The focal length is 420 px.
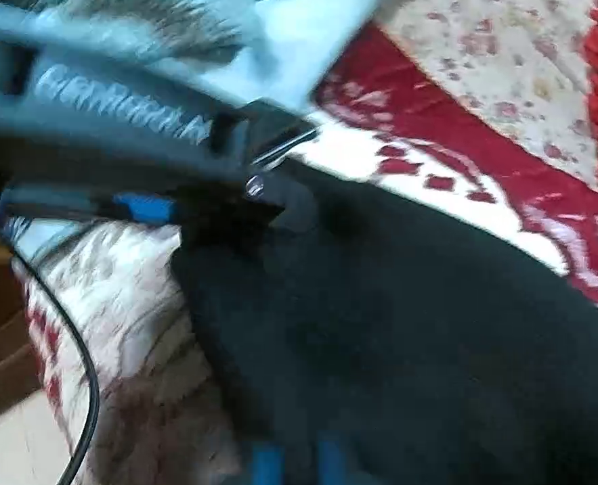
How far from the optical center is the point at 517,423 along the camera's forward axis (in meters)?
0.104

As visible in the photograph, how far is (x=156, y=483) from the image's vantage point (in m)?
0.138

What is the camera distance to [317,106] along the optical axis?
1.267 ft

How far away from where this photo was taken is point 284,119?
1.095 ft

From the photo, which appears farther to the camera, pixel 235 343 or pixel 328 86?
pixel 328 86

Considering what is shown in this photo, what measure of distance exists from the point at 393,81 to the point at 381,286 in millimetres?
322

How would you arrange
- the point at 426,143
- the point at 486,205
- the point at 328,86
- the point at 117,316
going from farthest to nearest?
the point at 328,86 → the point at 426,143 → the point at 486,205 → the point at 117,316

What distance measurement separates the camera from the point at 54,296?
0.245 metres

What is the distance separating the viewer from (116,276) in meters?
0.230

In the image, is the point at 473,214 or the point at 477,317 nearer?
the point at 477,317

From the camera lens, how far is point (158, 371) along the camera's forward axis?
0.174 metres

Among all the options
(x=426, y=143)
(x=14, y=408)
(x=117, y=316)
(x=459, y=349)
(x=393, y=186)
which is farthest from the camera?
(x=14, y=408)

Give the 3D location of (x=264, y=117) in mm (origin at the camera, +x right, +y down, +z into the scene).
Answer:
(-28, -105, 337)

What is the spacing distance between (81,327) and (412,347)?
18.5cm

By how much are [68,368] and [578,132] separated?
1.705 ft

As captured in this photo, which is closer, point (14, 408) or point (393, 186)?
point (393, 186)

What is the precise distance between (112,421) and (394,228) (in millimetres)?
152

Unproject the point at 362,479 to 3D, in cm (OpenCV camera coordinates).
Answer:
(1.5, 5.3, 8.4)

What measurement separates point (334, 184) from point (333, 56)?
24.3cm

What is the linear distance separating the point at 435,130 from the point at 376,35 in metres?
0.167

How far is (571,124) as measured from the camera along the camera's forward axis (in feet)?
1.280

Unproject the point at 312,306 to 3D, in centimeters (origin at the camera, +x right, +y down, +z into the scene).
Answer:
(0.5, 2.2, 14.5)

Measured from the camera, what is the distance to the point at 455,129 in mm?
343
